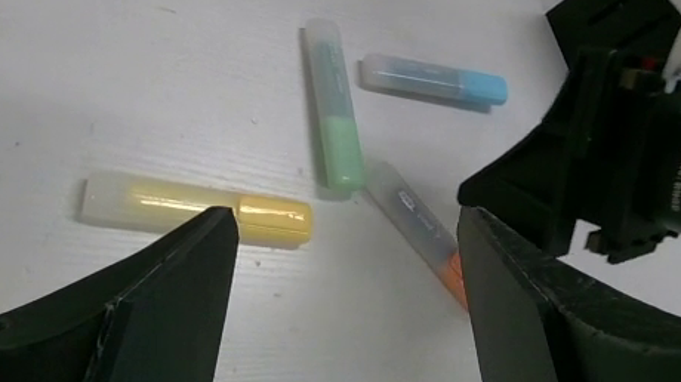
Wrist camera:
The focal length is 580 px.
To line the gripper up with the yellow marker at (119, 199), it needs to move 117 mm to the left.
The approach depth from the fingertips to the green marker at (323, 36) is about 218 mm.
Relative to the jaws, the side-to-side position of the green marker at (323, 36) is 23 mm to the left.
Measured along the approach axis, the fingertips are short of the yellow marker at (119, 199) by 81 mm.
